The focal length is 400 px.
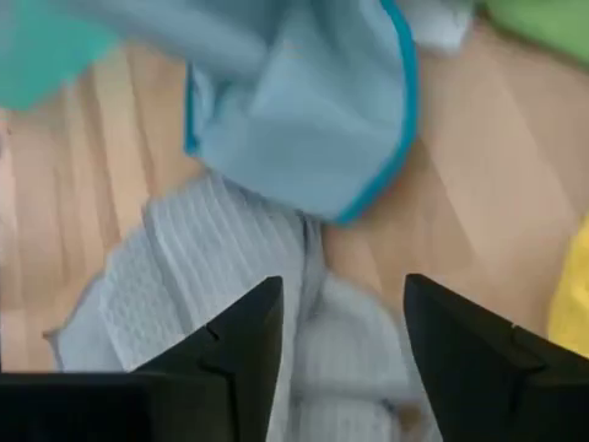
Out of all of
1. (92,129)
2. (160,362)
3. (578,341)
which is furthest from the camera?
(92,129)

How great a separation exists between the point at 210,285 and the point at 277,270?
0.120ft

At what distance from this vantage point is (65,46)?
0.343 metres

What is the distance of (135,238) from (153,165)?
89 mm

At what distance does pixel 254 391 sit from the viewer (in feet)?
0.235

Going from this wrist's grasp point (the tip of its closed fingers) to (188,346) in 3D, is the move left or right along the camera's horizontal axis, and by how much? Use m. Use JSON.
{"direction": "left", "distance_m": 0.031}

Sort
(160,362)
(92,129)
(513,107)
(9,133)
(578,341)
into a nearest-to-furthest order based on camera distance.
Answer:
(160,362)
(578,341)
(513,107)
(92,129)
(9,133)

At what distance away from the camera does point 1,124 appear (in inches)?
17.25

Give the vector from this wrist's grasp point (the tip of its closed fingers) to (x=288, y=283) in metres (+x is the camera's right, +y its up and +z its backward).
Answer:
(-0.016, -0.012, -0.090)

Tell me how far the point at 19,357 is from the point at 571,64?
0.462 m

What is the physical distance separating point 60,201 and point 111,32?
0.156m

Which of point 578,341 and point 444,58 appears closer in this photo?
point 578,341

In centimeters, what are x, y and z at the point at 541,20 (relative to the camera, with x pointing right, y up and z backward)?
(11.6, 9.4, -18.1)

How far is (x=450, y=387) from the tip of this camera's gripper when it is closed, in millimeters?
38

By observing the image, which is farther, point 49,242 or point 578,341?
point 49,242

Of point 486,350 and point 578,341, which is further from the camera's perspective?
point 578,341

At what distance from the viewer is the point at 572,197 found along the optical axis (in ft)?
0.562

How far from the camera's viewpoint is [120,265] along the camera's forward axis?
0.234 metres

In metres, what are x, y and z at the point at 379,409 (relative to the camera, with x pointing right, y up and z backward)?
(0.036, -0.079, -0.165)

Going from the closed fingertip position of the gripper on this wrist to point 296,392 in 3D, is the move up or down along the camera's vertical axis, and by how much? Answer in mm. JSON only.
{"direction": "down", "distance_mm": 57}

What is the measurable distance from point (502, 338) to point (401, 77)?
0.143m

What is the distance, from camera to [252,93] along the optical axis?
0.601 feet

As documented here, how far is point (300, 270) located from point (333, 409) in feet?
0.218

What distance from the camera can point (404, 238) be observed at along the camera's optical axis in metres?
0.205

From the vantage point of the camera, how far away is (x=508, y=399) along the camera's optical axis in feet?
0.196

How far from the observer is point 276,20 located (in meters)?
0.182

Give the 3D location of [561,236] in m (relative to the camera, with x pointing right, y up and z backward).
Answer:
(0.118, -0.007, -0.171)
